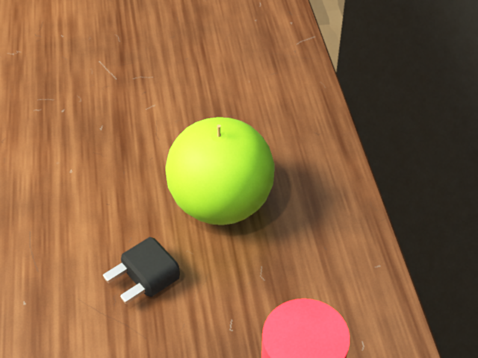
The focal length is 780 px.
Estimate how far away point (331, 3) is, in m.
2.23
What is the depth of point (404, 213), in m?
1.54
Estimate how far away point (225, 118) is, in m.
0.57
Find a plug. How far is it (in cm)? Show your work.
Location: (146, 269)
Opposite edges: (127, 251), (156, 293)
Span in pixels = √((156 − 127)² + (293 − 251)²) = 51 px
Real span ≈ 3.7 cm
Distance from the camera = focal length × real span ÷ span in pixels = 780 × 3.7 ÷ 51 = 56.6 cm
